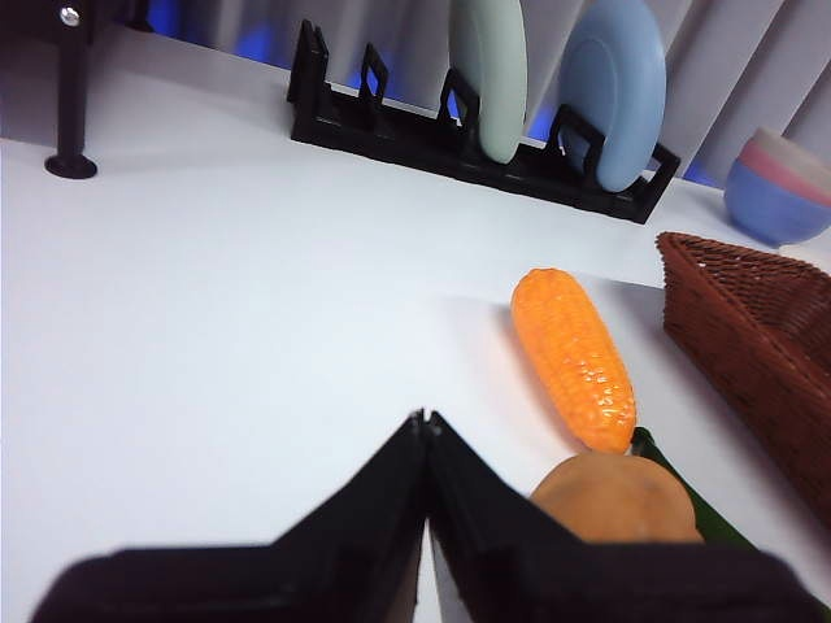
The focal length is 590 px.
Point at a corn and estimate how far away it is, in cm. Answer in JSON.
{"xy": [574, 354], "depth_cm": 31.6}
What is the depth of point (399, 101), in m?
0.76
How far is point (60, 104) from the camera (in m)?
0.35
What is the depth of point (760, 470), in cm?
35.4
